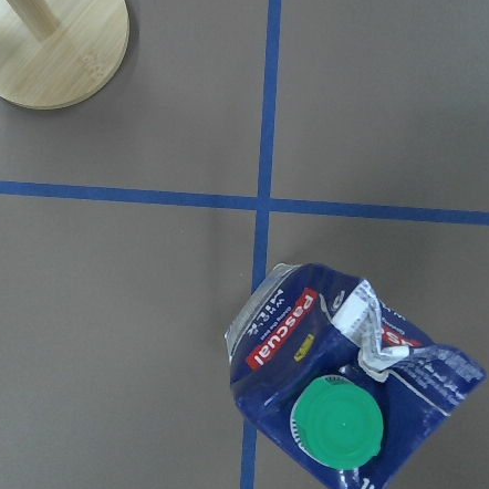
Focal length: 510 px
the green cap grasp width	3cm
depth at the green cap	18cm
